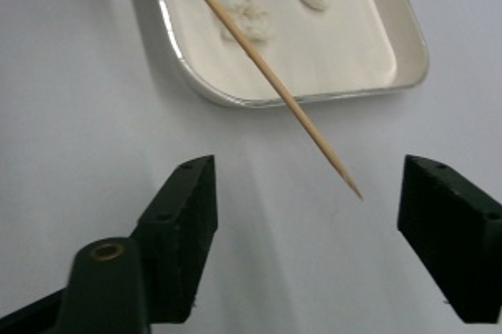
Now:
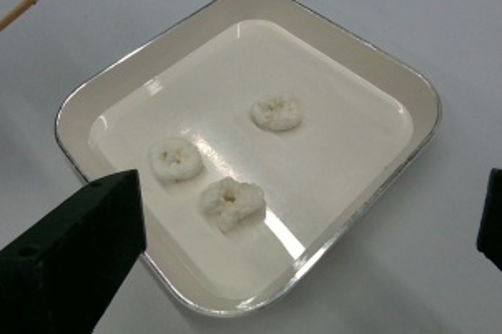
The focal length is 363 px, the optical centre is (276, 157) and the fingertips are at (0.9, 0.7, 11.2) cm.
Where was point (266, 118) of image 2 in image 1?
out of view
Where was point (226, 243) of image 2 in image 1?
[220, 48]
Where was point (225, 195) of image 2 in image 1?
[246, 9]
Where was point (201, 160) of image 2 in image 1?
out of view
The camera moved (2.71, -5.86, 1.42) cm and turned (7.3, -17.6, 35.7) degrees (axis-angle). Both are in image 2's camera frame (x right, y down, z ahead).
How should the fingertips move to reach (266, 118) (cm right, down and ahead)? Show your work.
In image 1: out of view, so can't triangulate
Depth ~ 18.3 cm
Right of the camera = (x - centre x) * depth / focal length = (266 - 276) * 18.3 / 363 = -0.5 cm
Down from the camera = (y - centre y) * depth / focal length = (118 - 157) * 18.3 / 363 = -2.0 cm
Offset = (right, down, depth) - fingertips = (-0.5, -2.0, 18.3) - (0.9, 0.7, 11.2) = (-1.4, -2.7, 7.1) cm
Is that point where the fingertips would close? no
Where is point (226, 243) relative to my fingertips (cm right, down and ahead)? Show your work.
In image 1: (220, 48)
Lens distortion: small
Corrected for the turn = (220, 48) rotated by (-7.3, 17.6, -35.7) degrees = (288, 113)
Parallax in y = 113 - 243 = -130 px
Pixels from centre = 113 - 157 = -44 px
Depth = (focal length * move down - pixels from centre * move ahead) / parallax = (363 * (-5.86) - (-44) * 1.42) / (-130) = (-2127.18 - (-62.48)) / (-130) = -2064.7 / (-130) = 15.9 cm
Right of the camera = (x - centre x) * depth / focal length = (226 - 276) * 15.9 / 363 = -2.2 cm
Down from the camera = (y - centre y) * depth / focal length = (243 - 157) * 15.9 / 363 = 3.8 cm
Offset = (right, down, depth) - fingertips = (-2.2, 3.8, 15.9) - (0.9, 0.7, 11.2) = (-3.1, 3.1, 4.7) cm
Is that point where the fingertips would close? no
